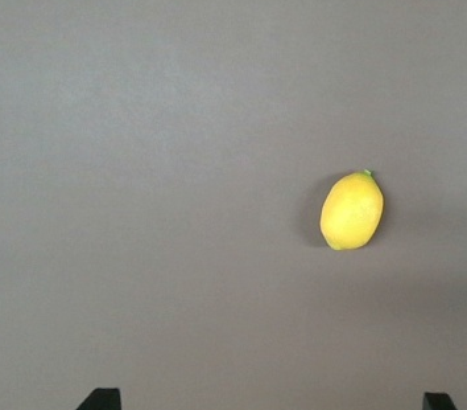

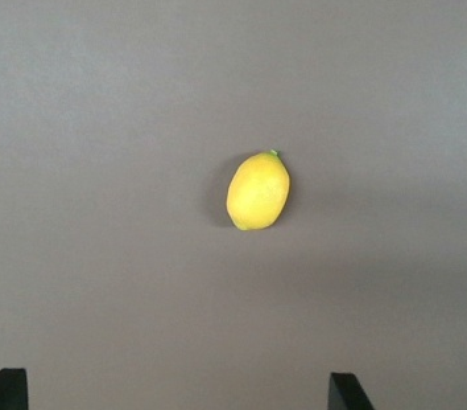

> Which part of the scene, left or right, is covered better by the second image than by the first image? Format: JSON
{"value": "right"}
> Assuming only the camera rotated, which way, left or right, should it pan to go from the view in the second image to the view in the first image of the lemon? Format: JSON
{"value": "left"}
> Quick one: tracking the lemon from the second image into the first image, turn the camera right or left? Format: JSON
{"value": "right"}
